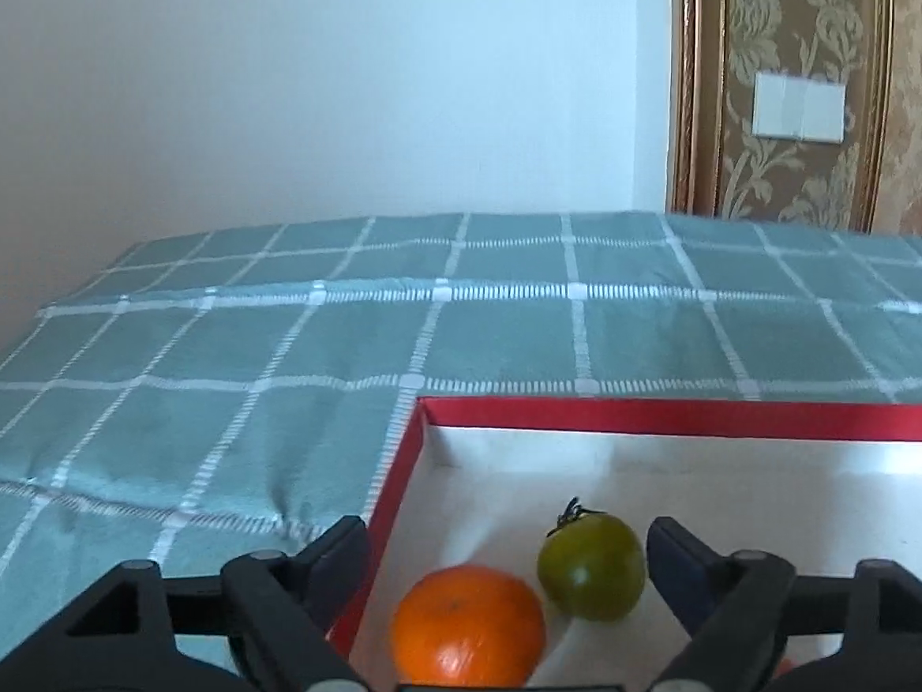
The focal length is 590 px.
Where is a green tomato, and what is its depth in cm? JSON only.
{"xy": [590, 566], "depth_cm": 17.1}
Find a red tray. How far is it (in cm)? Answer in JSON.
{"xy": [724, 419], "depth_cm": 23.2}
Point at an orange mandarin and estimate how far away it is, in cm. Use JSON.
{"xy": [467, 626], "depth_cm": 14.7}
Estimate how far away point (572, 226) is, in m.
0.501
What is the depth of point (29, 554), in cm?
19.7
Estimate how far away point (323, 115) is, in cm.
67.3
